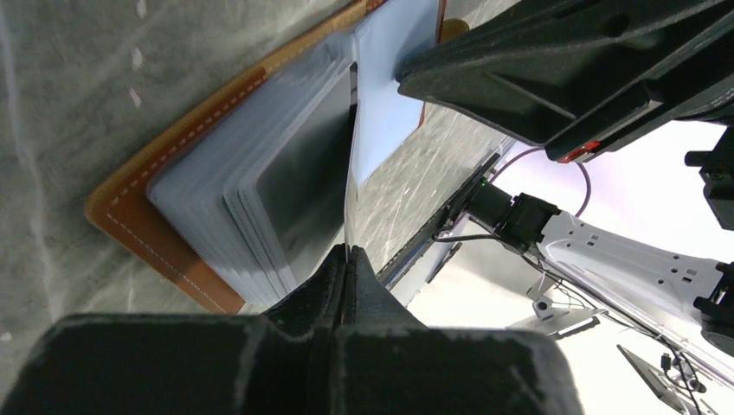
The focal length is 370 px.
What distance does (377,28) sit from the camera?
13.6 centimetres

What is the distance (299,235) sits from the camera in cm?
12.8

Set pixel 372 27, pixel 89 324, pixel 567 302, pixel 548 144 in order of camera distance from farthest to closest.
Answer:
pixel 567 302
pixel 548 144
pixel 372 27
pixel 89 324

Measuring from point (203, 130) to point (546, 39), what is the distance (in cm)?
12.5

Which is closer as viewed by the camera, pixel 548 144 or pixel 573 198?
pixel 548 144

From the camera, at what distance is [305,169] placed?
116 mm

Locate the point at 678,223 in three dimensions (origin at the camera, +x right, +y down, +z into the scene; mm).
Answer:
(592, 26, 701)

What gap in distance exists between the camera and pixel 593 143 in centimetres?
17.1

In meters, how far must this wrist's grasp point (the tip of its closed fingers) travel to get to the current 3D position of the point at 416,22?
0.10

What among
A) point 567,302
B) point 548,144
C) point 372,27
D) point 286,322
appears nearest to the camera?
point 286,322

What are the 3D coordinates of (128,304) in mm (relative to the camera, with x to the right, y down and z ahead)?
(-76, 31, 119)

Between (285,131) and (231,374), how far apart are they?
0.08 m

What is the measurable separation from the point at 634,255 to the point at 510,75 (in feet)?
1.34

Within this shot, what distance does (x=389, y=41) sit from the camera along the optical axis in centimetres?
14.6

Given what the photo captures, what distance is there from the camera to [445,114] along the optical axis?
28.1cm

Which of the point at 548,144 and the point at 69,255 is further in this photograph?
the point at 548,144

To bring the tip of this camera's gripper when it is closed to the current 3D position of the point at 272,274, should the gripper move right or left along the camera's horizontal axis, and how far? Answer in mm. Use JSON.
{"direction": "left", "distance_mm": 26}

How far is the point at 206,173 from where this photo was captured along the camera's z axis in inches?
3.64

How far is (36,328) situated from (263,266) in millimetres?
59

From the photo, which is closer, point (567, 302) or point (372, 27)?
point (372, 27)

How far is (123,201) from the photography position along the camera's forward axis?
8.8cm

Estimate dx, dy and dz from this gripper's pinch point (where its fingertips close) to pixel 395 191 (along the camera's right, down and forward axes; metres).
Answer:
(0.029, -0.032, 0.141)

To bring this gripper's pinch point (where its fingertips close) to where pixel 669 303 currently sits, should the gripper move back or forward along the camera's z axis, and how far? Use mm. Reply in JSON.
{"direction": "forward", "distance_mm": 265}

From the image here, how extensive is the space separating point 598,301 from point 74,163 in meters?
1.02

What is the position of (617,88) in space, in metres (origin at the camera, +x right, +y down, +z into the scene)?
(0.101, -0.049, 0.149)

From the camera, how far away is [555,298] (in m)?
1.00
